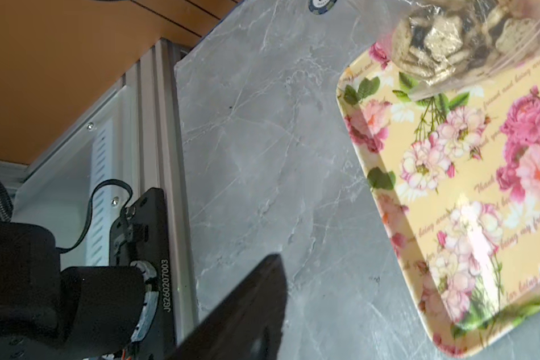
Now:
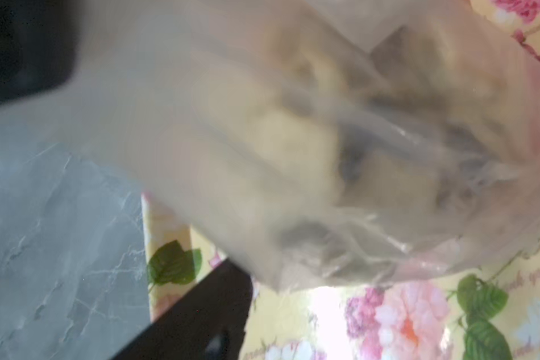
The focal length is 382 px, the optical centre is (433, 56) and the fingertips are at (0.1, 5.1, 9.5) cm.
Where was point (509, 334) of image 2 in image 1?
out of view
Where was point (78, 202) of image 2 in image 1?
[301, 170]
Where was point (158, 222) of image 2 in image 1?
[365, 156]
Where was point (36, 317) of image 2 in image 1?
[289, 242]
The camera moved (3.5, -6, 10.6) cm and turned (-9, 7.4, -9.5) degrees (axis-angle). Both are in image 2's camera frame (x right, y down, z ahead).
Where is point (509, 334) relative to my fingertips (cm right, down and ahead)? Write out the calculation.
Same point in image 1: out of view, so can't triangulate
Estimated depth: about 13.9 cm
Right of the camera: about 2.8 cm
Down from the camera: about 9.4 cm
From the fingertips = (right, down, depth) - fingertips = (2.8, 9.4, 13.9) - (0.1, 5.1, 9.5) = (2.7, 4.3, 4.4) cm
Would closing now pinch that exact spot? no
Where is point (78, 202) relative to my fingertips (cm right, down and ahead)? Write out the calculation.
Same point in image 1: (301, 170)
Lens distortion: small
Corrected for the turn = (301, 170) rotated by (9, -7.4, 9.5) degrees = (235, 84)
Disparity in x = 235 - 78 = 157 px
Pixels from centre = 235 - 433 = -198 px
Depth = (focal length * move right - pixels from centre * move ahead) / disparity = (382 * 3.5 - (-198) * 10.6) / 157 = (1337 - (-2098.8)) / 157 = 3435.8 / 157 = 21.9 cm
Right of the camera: about -20.4 cm
Down from the camera: about 7.8 cm
From the fingertips = (right, down, depth) - fingertips = (-20.4, 7.8, 21.9) - (0.1, 5.1, 9.5) = (-20.5, 2.7, 12.4) cm
Would closing now pinch that exact spot? no
